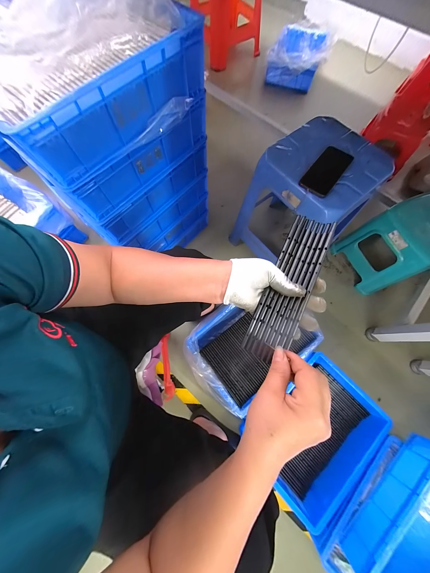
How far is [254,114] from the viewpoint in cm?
95.3

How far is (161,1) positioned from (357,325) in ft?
3.627

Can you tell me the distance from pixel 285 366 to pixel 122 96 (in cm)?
52.2

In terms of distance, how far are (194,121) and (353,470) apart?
1112 millimetres

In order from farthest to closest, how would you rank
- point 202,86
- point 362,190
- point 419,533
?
point 419,533
point 362,190
point 202,86

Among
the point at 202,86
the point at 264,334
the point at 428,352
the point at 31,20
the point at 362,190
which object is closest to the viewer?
the point at 264,334

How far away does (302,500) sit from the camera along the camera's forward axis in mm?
596

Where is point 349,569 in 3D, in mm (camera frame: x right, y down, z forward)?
(378, 795, 521)

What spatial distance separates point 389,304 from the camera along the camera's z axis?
823 millimetres

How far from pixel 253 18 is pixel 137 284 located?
1.654 metres

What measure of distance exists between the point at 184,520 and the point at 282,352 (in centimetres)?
23.0

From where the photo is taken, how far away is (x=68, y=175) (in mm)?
352

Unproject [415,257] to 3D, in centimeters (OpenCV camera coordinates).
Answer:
(65.9, -9.5, 61.2)

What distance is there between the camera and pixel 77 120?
31.5 cm

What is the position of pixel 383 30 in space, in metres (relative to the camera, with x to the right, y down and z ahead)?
(0.922, -1.399, 1.014)

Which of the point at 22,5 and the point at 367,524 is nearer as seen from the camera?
the point at 22,5

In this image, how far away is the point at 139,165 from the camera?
0.447 meters

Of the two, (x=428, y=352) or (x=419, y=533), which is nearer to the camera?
(x=419, y=533)

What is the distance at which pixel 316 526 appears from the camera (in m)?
0.528

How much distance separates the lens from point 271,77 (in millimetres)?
1100

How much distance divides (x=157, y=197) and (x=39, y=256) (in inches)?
16.84

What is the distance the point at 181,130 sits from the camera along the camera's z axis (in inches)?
18.04

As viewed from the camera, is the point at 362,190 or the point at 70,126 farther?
the point at 362,190
